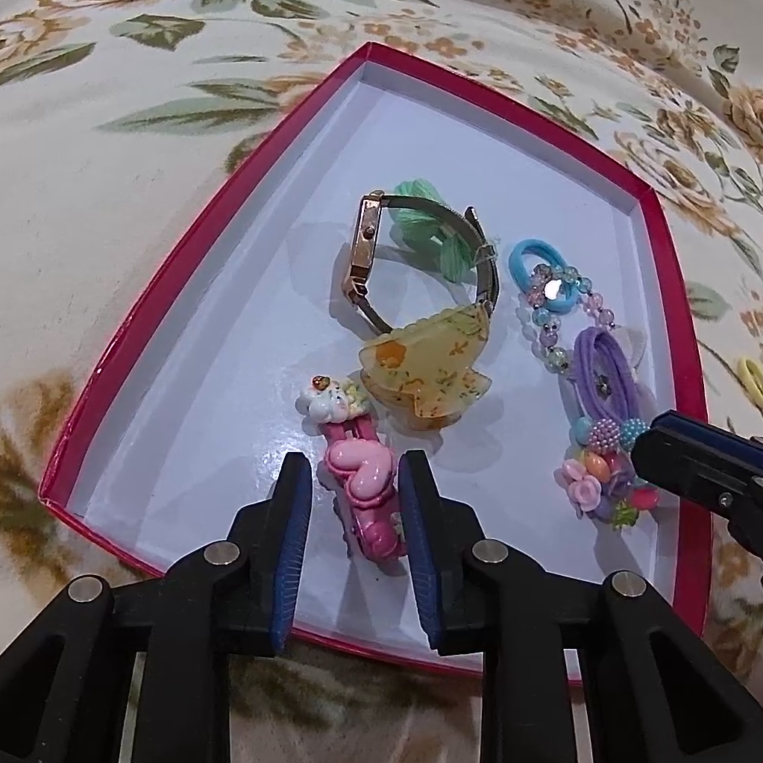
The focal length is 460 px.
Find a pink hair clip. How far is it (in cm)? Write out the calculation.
Location: (360, 462)
Endpoints: (333, 475), (393, 453)
Apparent size = √((393 − 333)² + (475 − 453)²) = 64 px
Physical size ≈ 1.9 cm
Depth = focal length × physical size ÷ apparent size = 460 × 1.9 ÷ 64 = 13.7 cm
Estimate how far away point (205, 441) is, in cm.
13.3
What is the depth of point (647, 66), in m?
0.431
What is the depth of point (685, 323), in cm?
19.0
